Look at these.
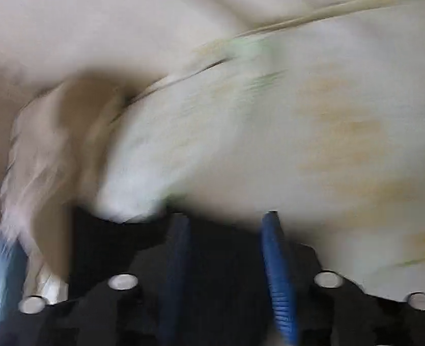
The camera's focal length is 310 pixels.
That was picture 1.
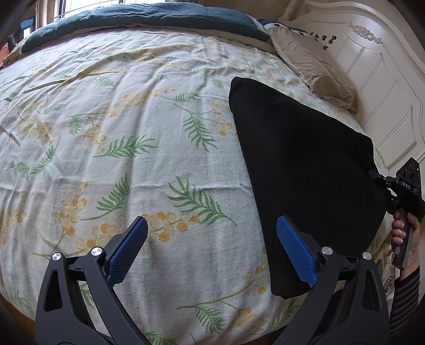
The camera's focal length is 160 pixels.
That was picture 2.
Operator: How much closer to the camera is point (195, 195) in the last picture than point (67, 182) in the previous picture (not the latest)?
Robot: 32.7 centimetres
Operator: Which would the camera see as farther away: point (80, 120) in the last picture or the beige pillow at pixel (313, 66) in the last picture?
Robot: the beige pillow at pixel (313, 66) in the last picture
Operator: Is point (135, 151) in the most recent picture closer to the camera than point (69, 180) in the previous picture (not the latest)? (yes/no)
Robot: yes
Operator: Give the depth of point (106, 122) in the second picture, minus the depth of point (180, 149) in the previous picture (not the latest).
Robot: -11.2 centimetres
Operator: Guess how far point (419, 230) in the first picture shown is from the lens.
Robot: about 9.8 centimetres
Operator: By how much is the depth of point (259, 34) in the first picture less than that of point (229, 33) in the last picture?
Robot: 27.8 centimetres
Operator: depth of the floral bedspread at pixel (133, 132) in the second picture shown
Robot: about 16.0 centimetres
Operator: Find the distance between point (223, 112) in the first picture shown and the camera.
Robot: about 23.1 centimetres
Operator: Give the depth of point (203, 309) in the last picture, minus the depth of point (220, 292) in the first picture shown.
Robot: -6.5 centimetres
